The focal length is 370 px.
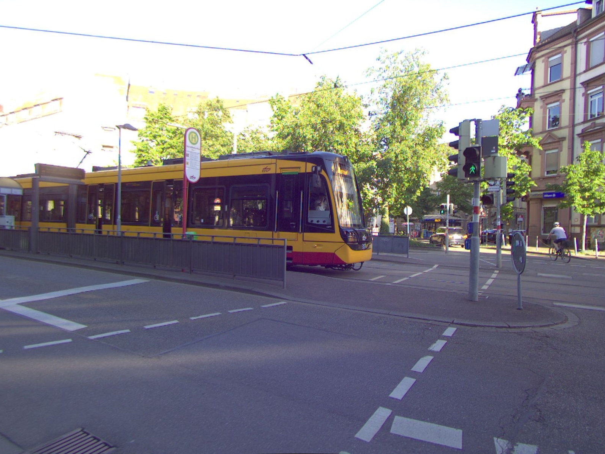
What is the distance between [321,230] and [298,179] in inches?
58.5

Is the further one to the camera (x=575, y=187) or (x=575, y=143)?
(x=575, y=143)

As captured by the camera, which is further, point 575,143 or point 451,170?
point 575,143

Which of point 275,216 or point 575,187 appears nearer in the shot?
point 275,216

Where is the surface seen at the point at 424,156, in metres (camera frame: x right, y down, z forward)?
(7.78, -4.34, 23.72)

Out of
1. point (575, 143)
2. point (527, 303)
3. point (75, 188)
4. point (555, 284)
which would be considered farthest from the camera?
point (575, 143)

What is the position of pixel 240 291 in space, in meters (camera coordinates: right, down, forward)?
(-1.24, 1.24, 7.46)

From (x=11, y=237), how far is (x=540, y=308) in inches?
676

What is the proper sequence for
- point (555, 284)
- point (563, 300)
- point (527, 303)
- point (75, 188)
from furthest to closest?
point (75, 188)
point (555, 284)
point (563, 300)
point (527, 303)

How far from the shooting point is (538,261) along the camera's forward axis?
1489 cm

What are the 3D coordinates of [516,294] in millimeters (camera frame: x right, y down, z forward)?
(4335, 1315, 7528)

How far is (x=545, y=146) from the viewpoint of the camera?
30171mm

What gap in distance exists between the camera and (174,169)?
12.7 metres

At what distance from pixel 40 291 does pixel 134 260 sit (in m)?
3.67

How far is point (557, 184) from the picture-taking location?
929 inches

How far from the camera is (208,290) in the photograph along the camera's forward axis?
24.5 feet

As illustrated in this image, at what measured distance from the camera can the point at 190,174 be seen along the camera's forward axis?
972cm

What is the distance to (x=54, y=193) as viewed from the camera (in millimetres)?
21453

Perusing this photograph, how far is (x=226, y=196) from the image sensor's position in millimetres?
11375

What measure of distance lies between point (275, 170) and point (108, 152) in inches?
1985

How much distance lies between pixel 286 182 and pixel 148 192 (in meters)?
5.68

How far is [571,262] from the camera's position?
15.0 m

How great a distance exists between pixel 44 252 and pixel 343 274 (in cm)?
1013
